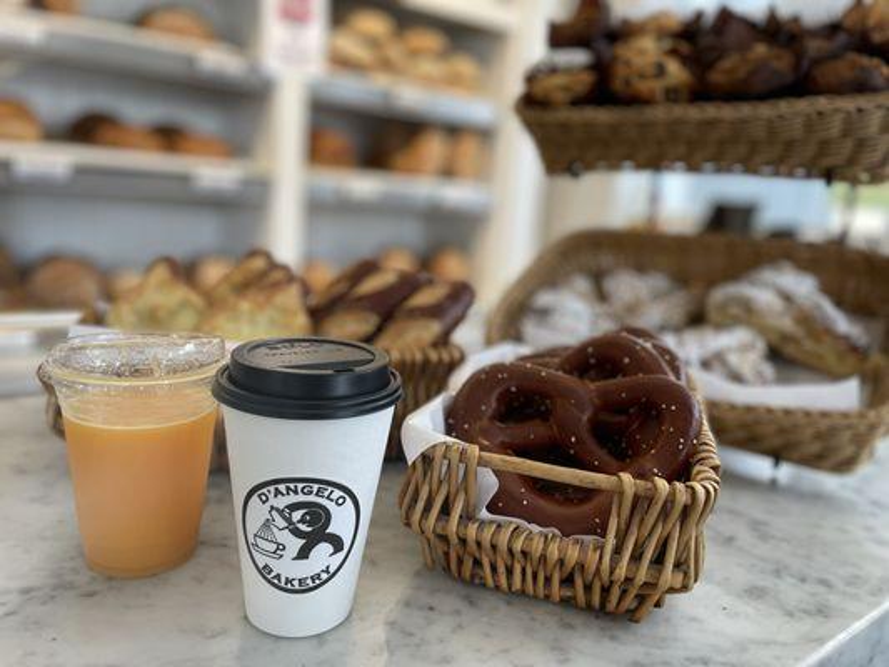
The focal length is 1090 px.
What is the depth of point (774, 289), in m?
0.930
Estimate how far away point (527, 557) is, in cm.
57.3
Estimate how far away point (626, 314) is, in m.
0.990
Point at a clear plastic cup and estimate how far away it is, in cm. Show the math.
Pixel: (137, 444)
Endpoints: (135, 334), (140, 576)
Size in the image = √((140 - 135)² + (576 - 334)²) = 242 px
Real size ≈ 12.9 cm
Distance = focal length × real size / size in the image = 1090 × 12.9 / 242 = 58.1 cm
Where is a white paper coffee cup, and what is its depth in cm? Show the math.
Pixel: (304, 472)
Endpoints: (294, 636), (311, 339)
Size in the image = √((311 - 294)² + (636 - 339)²) = 297 px
Real size ≈ 14.3 cm
Distance = focal length × real size / size in the image = 1090 × 14.3 / 297 = 52.5 cm
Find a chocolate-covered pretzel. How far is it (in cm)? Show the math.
Pixel: (574, 437)
Endpoints: (447, 431), (694, 441)
Size in the image = √((694 - 447)² + (441 - 431)²) = 247 px
Real size ≈ 13.9 cm
Distance = focal length × real size / size in the image = 1090 × 13.9 / 247 = 61.3 cm
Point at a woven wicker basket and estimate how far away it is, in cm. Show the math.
Pixel: (407, 366)
Endpoints: (54, 429), (444, 382)
Size in the image = √((444 - 54)² + (429 - 382)²) = 393 px
Real size ≈ 27.3 cm
Distance = focal length × real size / size in the image = 1090 × 27.3 / 393 = 75.7 cm
